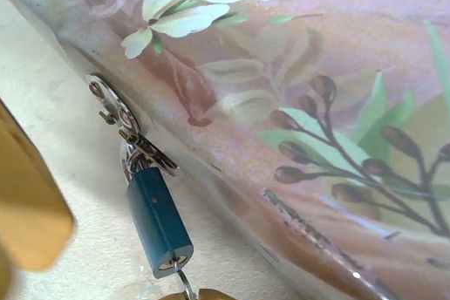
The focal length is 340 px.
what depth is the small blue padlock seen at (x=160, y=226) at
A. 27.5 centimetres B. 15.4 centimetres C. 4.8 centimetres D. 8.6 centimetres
D.
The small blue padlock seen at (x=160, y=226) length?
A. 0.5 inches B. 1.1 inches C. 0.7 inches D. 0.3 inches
B.
